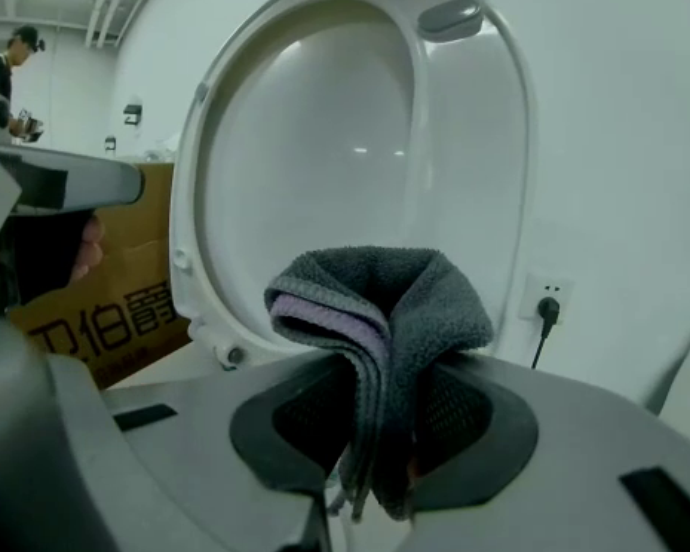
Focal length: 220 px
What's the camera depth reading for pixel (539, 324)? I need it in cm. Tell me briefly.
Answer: In camera coordinates, pixel (539, 324) has a depth of 28.7 cm.
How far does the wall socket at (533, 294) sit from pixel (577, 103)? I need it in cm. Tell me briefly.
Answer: The actual distance between pixel (577, 103) and the wall socket at (533, 294) is close to 31.0 cm.
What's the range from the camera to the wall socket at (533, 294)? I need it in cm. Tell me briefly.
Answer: Looking through the camera, the wall socket at (533, 294) is about 28.0 cm away.
